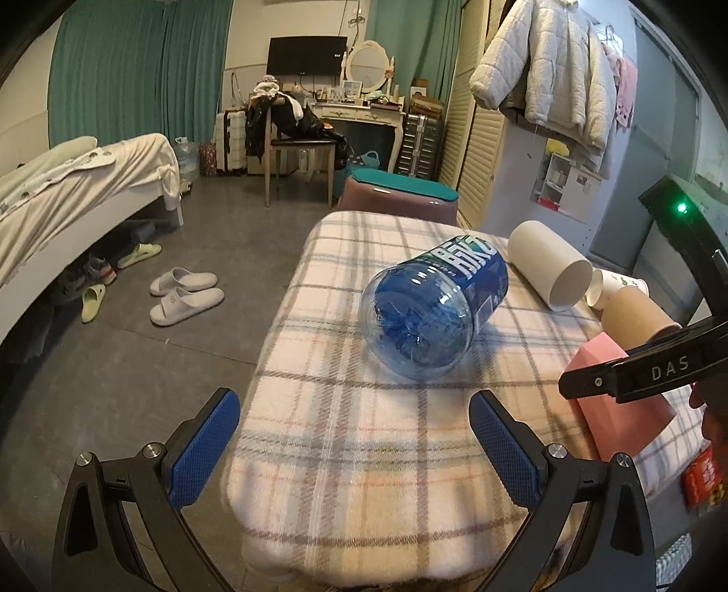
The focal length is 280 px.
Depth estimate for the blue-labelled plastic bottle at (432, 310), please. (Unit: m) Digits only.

0.142

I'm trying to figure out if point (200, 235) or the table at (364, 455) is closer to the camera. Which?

table at (364, 455)

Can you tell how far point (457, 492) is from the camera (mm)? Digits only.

116

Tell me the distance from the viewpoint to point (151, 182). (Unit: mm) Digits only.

1013

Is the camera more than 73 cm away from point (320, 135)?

Yes.

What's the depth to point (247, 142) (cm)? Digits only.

148.6

